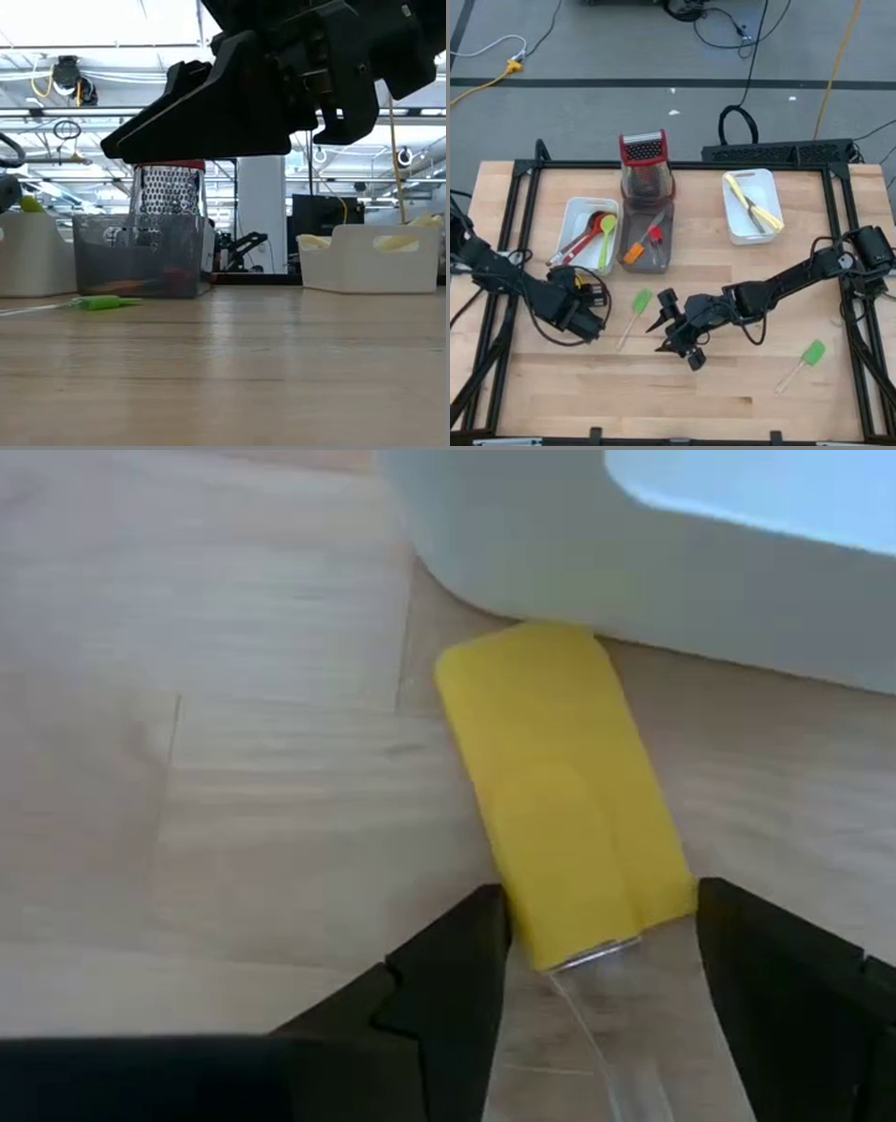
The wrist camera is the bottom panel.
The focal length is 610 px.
The side-to-side move that centers the gripper on the white tray seen at x=758, y=564 is 0.7 inches to the right.
The side-to-side move that centers the gripper on the yellow spatula seen at x=562, y=842 is 0.2 inches to the left.
